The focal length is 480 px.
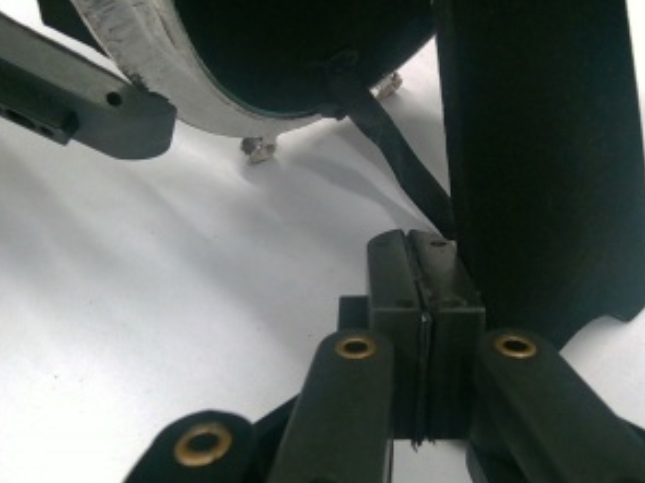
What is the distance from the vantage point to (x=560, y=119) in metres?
0.10

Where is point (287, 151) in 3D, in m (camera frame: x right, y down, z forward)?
(-0.012, -0.032, 0.173)

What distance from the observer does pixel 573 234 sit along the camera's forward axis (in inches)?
4.13

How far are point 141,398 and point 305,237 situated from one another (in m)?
0.06

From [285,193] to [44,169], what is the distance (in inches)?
3.42

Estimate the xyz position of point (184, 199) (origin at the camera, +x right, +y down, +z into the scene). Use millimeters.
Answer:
(-45, -14, 163)

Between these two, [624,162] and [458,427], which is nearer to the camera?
[458,427]

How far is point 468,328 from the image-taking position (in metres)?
0.07

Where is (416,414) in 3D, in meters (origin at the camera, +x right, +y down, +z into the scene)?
(0.015, 0.027, 0.074)

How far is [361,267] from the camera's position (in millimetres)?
142

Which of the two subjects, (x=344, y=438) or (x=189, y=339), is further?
(x=189, y=339)

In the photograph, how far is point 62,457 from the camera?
118 millimetres

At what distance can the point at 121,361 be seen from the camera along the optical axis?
132 millimetres

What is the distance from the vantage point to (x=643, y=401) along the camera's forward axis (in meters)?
0.11

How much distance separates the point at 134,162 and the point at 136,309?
6.0 cm

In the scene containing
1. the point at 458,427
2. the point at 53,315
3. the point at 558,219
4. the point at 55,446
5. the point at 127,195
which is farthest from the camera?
the point at 127,195

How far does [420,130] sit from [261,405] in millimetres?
111

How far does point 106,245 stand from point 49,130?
5.3 centimetres

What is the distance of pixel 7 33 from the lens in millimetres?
97

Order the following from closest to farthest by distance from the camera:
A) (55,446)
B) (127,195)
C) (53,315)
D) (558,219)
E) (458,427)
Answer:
(458,427) < (558,219) < (55,446) < (53,315) < (127,195)

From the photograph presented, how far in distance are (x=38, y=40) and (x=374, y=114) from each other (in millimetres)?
84

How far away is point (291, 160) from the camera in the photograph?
17.0cm

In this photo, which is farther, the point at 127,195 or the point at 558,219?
the point at 127,195
